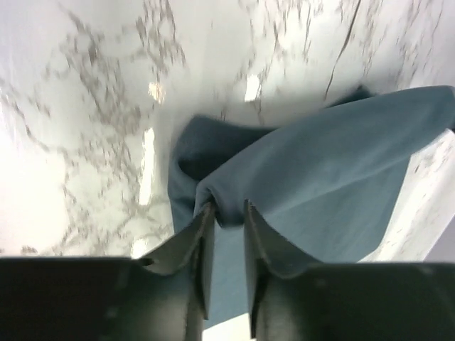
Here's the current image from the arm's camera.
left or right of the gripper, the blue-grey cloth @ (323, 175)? right
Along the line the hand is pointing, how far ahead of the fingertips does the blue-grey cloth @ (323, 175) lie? 40 mm
